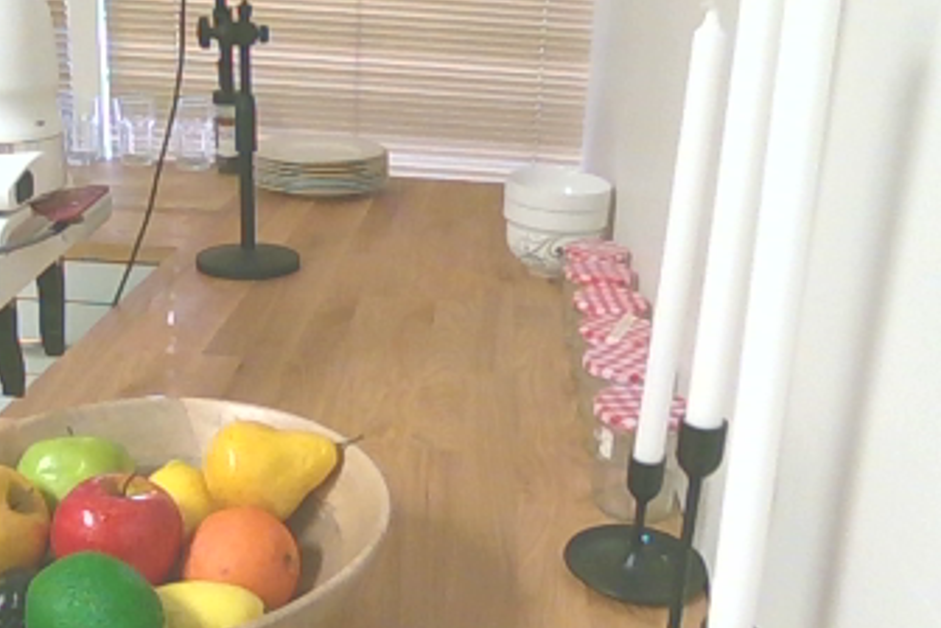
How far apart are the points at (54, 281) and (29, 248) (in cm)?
8.4
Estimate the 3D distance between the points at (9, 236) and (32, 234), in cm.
3.8
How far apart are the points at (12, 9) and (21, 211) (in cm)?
15.8
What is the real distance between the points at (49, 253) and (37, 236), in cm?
2.9
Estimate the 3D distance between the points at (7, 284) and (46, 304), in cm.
12.9
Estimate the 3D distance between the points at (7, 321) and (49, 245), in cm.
8.7
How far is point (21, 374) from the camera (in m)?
0.940
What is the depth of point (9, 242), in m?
0.891
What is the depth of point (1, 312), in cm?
90.5
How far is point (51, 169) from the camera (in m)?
0.904
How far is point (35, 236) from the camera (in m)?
0.934
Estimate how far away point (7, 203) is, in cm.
84.8
